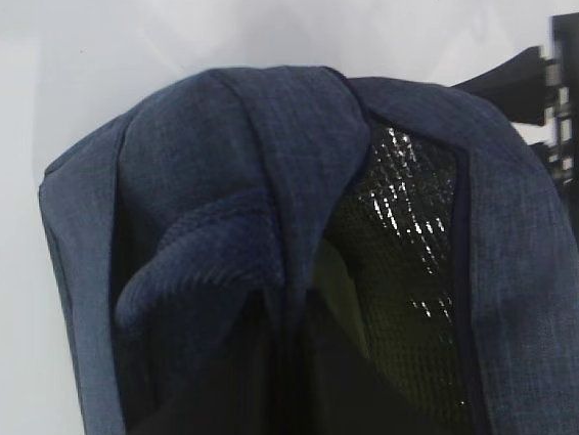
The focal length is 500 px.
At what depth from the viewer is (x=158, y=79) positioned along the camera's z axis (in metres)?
0.294

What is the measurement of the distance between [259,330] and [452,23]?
385mm

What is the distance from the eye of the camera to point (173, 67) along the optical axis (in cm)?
29.9

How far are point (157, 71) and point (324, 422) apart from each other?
0.266m

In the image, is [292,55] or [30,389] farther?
[292,55]

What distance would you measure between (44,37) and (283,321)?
24.5 centimetres

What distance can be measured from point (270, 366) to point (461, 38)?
1.292 feet

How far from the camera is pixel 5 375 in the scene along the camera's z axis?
24.9 centimetres

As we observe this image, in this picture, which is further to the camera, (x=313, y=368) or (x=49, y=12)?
(x=49, y=12)

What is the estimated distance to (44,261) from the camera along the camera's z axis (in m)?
0.260

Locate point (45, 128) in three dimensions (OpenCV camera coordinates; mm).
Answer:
(-130, -48, 265)

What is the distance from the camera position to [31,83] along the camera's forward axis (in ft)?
0.865

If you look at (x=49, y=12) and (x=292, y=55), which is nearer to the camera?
(x=49, y=12)

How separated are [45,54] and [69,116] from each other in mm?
35

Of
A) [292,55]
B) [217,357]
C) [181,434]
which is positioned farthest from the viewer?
[292,55]

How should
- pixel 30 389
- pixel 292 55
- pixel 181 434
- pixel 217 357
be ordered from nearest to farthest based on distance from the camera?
1. pixel 181 434
2. pixel 217 357
3. pixel 30 389
4. pixel 292 55

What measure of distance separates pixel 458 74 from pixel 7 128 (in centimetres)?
32.6

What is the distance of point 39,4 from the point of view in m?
0.268

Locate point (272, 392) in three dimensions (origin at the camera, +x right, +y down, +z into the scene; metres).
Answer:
(-0.003, 0.028, 0.083)

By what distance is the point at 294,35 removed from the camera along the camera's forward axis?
0.339 meters

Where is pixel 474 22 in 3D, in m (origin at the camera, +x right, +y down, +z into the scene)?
(0.153, -0.163, 0.419)

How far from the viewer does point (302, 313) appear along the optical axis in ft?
0.336

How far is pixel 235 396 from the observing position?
0.251 feet
